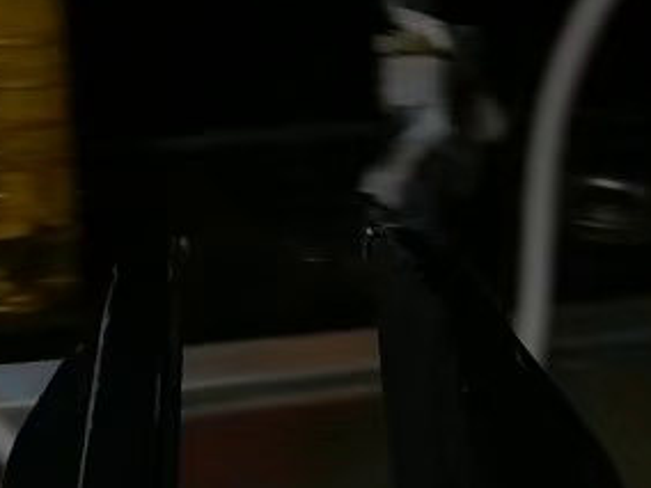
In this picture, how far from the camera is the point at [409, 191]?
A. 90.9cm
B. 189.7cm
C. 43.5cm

C

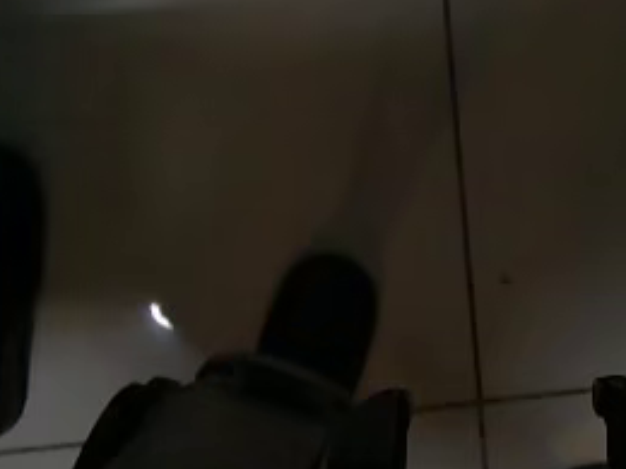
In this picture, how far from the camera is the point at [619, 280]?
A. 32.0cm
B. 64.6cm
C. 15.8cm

B

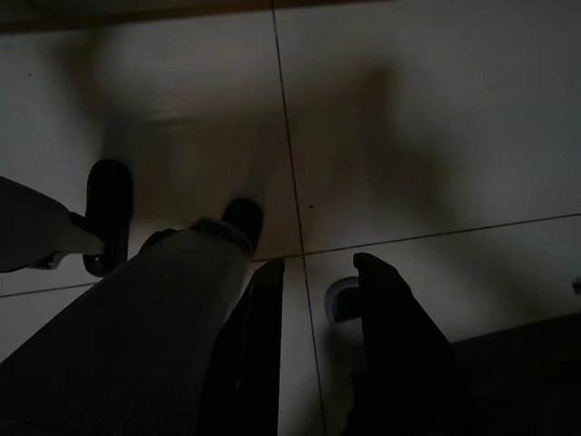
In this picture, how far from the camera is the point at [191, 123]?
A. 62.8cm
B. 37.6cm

A

